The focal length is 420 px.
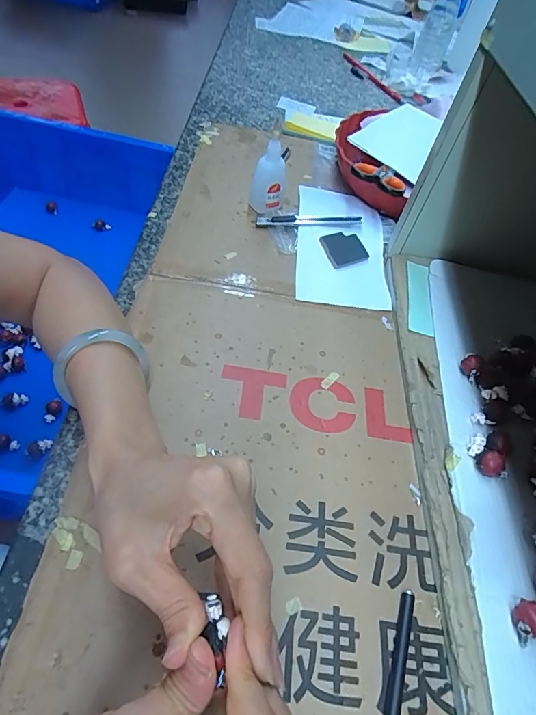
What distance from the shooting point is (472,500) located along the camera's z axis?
31.4cm

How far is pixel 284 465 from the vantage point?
1.082 feet

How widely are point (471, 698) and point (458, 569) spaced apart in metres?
0.07

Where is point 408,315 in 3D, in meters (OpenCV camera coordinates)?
(0.143, -0.043, 0.430)

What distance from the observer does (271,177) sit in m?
0.50

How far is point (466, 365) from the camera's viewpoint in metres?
0.38

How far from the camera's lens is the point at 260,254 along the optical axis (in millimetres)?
481

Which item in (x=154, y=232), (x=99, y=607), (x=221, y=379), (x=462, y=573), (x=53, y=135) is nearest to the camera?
(x=99, y=607)

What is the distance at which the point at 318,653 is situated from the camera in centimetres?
26.0

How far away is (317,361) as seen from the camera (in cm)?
39.5

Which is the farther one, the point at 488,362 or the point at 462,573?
the point at 488,362

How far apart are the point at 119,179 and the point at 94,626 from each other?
0.85m

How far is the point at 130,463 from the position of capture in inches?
9.11

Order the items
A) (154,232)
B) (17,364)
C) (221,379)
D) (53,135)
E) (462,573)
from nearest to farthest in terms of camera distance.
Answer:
(462,573)
(221,379)
(154,232)
(17,364)
(53,135)

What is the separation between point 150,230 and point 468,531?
1.420 feet

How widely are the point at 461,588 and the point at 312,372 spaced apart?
19.7 cm

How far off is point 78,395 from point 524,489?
1.100 ft

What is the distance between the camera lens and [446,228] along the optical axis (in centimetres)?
47.1

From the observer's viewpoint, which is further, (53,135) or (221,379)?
(53,135)

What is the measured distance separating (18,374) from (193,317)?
0.38 meters

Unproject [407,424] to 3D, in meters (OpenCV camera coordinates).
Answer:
(0.122, 0.059, 0.369)

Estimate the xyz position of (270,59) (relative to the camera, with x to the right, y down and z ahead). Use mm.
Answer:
(5, -647, 918)

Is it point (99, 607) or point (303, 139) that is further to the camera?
point (303, 139)
